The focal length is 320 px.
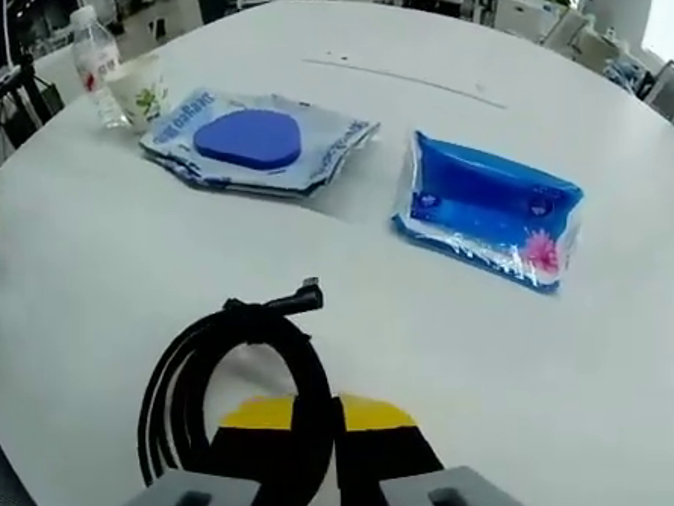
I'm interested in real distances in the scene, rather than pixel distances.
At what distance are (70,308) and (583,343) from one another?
0.357 m

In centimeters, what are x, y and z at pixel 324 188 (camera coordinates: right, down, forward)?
(-0.9, -4.8, 23.6)

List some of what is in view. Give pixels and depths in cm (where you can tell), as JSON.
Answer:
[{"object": "blue pouch", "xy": [488, 211], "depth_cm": 20.7}, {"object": "coiled black cable", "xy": [224, 376]}, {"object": "paper cup", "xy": [140, 94], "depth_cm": 26.1}, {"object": "round white table", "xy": [644, 400]}, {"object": "water bottle", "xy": [96, 52]}, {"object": "blue disc", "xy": [255, 143], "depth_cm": 25.5}]

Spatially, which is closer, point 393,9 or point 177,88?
point 177,88

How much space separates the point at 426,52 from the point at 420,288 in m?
0.448

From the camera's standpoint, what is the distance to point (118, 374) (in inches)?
5.82

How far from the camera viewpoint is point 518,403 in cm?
14.2

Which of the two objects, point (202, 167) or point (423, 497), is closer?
point (423, 497)

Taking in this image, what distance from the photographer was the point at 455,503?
4.8 cm

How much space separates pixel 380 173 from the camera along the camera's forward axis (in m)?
0.247

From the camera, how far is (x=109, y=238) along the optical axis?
210 millimetres

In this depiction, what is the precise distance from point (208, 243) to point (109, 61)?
0.291m

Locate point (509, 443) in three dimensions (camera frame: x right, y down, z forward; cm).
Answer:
(9.3, 9.8, 12.9)

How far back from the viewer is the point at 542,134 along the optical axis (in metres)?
0.304

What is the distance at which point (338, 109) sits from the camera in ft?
1.016

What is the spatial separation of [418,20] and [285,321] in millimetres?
796

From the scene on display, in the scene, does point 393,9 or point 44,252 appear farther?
point 393,9

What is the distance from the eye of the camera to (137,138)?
0.977ft
